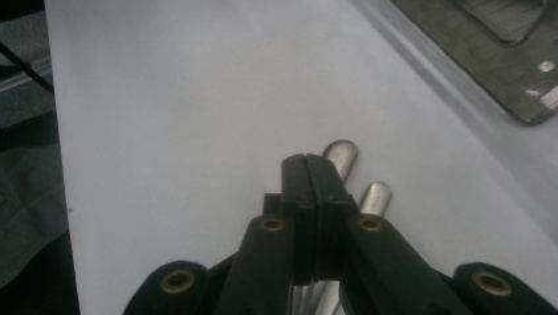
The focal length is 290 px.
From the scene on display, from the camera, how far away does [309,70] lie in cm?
19.2

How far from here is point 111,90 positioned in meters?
0.198

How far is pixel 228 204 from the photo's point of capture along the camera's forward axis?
0.156m

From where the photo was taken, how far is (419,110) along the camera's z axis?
172 millimetres

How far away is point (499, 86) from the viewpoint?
6.35 inches

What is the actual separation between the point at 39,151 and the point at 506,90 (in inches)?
13.84

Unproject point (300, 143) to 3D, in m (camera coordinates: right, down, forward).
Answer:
(0.012, -0.008, 0.168)

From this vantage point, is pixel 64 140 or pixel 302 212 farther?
pixel 64 140

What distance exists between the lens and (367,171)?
0.158 metres

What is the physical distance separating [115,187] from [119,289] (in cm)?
5.6

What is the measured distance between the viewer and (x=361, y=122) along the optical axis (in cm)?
17.1

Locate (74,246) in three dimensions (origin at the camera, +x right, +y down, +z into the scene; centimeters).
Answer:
(-10.9, 4.8, 15.2)

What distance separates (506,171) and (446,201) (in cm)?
3.9

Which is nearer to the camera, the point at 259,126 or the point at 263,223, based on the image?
the point at 263,223

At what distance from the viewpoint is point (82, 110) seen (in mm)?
193

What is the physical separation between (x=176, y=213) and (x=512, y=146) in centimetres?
18.7

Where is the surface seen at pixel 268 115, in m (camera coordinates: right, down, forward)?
(-0.007, -0.026, 0.179)

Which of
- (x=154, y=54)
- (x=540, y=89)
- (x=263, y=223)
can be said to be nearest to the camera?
(x=263, y=223)

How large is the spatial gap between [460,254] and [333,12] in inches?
7.07

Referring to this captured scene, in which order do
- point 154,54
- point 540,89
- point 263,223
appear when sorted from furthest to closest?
point 154,54
point 540,89
point 263,223

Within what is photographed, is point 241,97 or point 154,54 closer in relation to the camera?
point 241,97

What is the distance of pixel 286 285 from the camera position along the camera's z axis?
0.051 meters

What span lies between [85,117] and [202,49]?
0.091 metres
